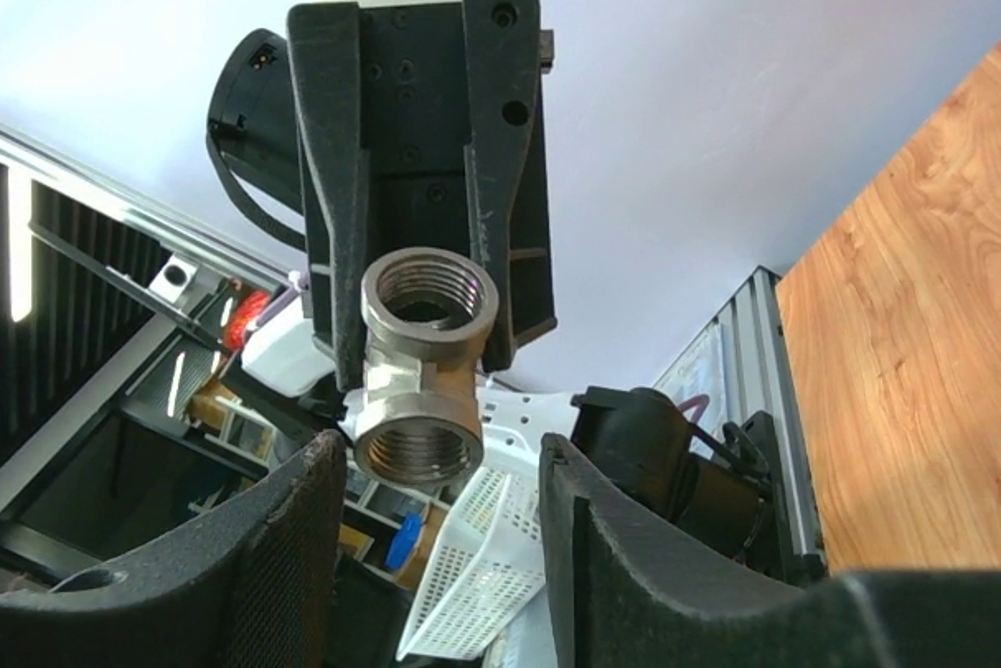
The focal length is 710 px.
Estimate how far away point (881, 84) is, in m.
0.583
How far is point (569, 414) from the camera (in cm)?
49.4
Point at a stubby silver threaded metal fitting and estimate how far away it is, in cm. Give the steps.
Position in the image: (429, 291)
Opposite edges: (421, 486), (432, 249)
Apparent size = sqrt((432 - 421)**2 + (486 - 249)**2) = 237 px
Physical size ~ 4.7 cm
Depth = focal length * physical size / apparent size = 710 * 4.7 / 237 = 14.1 cm
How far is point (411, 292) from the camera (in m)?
0.144
